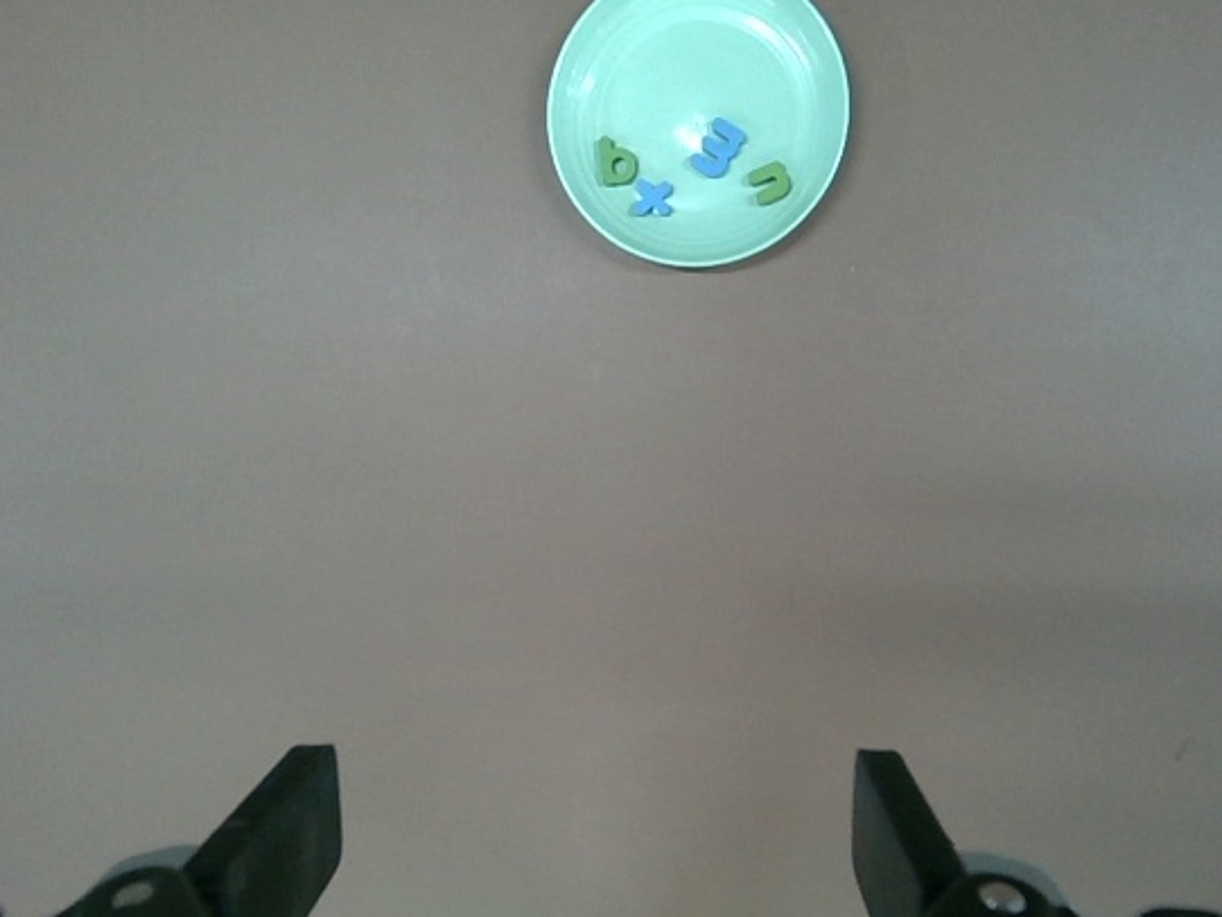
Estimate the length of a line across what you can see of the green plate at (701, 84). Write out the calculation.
Physical size ≈ 19.9 cm
Edges: (547, 110), (848, 110)
Apparent size = 848 - 547 = 301 px
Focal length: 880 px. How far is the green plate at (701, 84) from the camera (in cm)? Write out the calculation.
Depth = focal length · physical size / apparent size = 880 · 19.9 / 301 = 58.2 cm
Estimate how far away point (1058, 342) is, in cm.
59.4
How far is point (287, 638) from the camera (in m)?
0.669
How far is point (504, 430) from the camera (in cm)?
63.5
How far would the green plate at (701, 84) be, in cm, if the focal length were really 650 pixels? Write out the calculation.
Depth = focal length · physical size / apparent size = 650 · 19.9 / 301 = 43.0 cm
